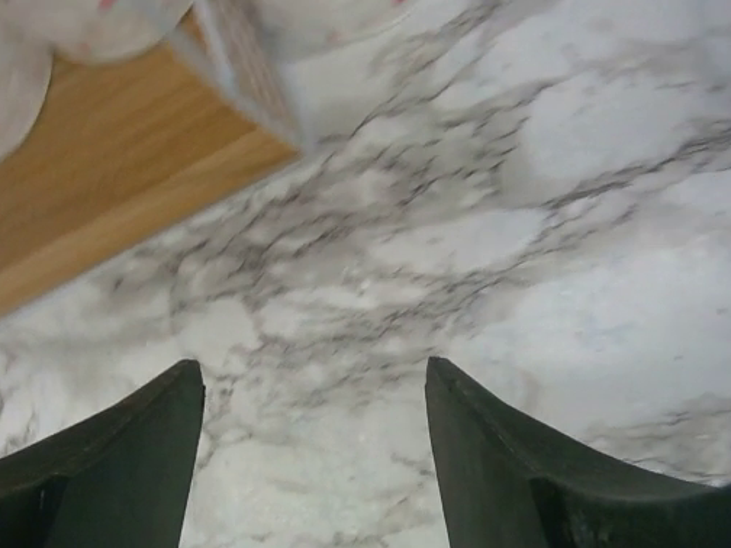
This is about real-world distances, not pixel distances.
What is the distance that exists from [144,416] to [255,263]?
0.180 m

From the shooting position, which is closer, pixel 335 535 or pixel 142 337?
pixel 335 535

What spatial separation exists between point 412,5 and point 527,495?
243 mm

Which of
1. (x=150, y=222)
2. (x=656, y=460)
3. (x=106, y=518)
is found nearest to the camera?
(x=106, y=518)

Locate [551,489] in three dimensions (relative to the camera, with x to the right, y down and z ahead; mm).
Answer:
(22, 25, 66)

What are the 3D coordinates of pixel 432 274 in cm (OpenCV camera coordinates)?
(3.0, 0.1, 25.5)

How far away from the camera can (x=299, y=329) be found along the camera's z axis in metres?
0.269

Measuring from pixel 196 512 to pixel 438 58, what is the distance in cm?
24.7

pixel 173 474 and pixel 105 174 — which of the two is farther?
pixel 105 174

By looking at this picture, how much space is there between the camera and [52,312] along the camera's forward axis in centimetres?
30.7

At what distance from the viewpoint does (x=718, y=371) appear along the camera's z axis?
22.4cm

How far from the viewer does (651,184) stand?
0.235 m

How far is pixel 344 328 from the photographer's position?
263 millimetres

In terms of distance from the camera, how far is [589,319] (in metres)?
0.237

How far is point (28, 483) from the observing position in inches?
2.71

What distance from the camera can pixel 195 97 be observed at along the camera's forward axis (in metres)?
0.276

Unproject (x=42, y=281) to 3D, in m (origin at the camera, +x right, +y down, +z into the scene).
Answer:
(-0.173, 0.004, 0.295)

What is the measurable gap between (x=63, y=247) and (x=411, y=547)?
0.230 m

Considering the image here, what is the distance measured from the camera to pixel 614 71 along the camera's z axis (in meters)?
0.242

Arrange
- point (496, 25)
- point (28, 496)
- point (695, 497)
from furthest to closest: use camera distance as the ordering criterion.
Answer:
point (496, 25) > point (28, 496) > point (695, 497)

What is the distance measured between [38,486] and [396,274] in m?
0.200

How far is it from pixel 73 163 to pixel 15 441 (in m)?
0.161
